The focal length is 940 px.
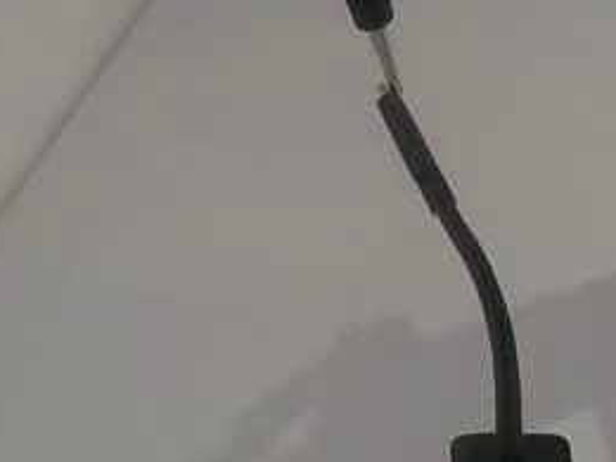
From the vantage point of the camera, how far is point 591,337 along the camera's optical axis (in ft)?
1.038

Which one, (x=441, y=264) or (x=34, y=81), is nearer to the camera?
(x=441, y=264)

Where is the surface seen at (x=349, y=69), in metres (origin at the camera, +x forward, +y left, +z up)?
(0.551, -0.025, 0.090)

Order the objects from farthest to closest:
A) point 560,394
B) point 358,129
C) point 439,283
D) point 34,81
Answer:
point 34,81, point 358,129, point 439,283, point 560,394

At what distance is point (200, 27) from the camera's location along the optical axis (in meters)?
0.667

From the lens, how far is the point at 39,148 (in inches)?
24.82

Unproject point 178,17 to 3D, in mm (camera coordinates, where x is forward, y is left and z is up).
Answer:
(692, 85, 144)

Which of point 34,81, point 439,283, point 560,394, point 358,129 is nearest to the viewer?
point 560,394

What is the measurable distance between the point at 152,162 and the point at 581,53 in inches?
9.32

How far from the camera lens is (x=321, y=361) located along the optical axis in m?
0.360

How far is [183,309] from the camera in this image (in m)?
0.419

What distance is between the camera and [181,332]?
15.96 inches

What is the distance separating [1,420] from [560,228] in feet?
0.795

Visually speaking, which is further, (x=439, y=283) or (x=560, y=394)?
(x=439, y=283)

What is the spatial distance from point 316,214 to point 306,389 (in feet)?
0.374

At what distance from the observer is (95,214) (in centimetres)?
51.7

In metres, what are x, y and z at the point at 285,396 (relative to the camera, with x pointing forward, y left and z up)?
(0.352, 0.008, -0.062)

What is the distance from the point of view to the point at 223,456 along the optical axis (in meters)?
0.338

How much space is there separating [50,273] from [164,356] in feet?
0.375

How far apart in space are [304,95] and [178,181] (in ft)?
0.284

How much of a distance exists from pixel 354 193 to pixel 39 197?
20.3 centimetres

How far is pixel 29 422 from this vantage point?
394 mm

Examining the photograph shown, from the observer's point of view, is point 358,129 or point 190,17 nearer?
point 358,129
